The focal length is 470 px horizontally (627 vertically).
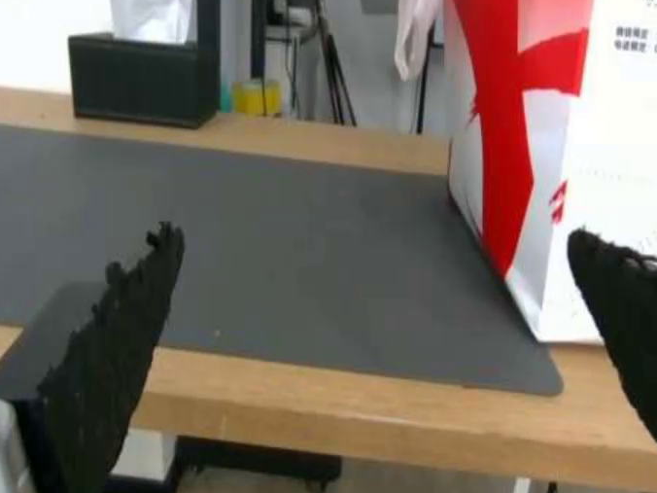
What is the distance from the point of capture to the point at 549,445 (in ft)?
0.890

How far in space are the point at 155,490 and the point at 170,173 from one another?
0.971m

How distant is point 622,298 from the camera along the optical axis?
103 millimetres

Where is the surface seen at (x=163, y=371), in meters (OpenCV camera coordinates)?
(-0.100, 0.058, 0.292)

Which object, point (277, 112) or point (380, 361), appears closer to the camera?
point (380, 361)

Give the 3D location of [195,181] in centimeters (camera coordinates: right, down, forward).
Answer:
(-15.5, -5.8, 56.1)

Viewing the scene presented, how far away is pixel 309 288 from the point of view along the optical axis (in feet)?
1.252

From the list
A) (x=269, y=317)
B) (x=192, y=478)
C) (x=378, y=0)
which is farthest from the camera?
(x=378, y=0)

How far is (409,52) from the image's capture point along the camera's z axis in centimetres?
42.9

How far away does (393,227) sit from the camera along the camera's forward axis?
49.0 cm

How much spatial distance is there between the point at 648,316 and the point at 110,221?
0.454m

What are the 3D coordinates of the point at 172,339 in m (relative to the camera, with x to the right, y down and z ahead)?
(-0.103, 0.047, 0.317)

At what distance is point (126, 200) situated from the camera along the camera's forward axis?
498mm

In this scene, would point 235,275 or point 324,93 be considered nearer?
point 235,275

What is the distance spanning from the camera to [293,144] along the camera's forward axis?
72.5 cm

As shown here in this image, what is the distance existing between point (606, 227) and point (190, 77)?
0.616m

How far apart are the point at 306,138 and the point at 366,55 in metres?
2.452

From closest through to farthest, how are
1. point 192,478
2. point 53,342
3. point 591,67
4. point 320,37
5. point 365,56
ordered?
point 53,342, point 591,67, point 192,478, point 320,37, point 365,56

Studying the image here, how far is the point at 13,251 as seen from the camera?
399 mm

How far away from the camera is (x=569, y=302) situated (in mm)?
323

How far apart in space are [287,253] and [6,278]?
21.9 cm

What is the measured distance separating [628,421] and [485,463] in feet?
0.304

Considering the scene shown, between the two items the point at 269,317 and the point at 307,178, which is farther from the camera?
the point at 307,178
